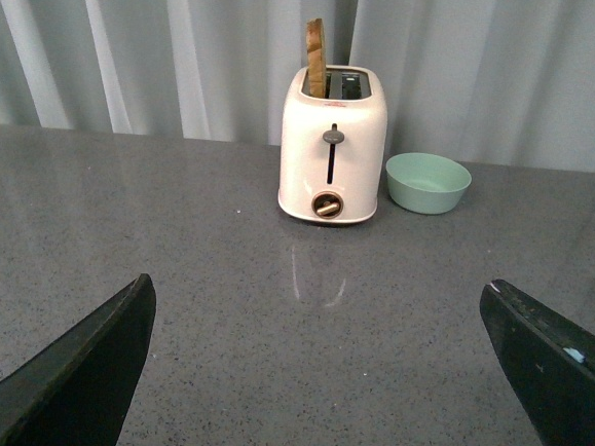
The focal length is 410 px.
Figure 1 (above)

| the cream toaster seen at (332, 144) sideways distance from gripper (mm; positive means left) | -54 |
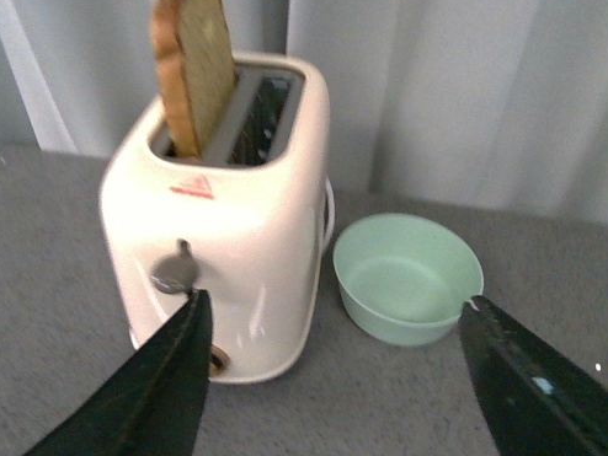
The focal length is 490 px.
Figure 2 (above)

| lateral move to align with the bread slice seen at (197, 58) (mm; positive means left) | 67 |
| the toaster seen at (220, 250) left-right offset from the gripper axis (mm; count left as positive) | 45 |
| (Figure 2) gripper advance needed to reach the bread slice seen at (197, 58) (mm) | 240 |
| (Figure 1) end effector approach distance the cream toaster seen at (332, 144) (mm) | 362 |
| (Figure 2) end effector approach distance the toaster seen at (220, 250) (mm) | 137 |
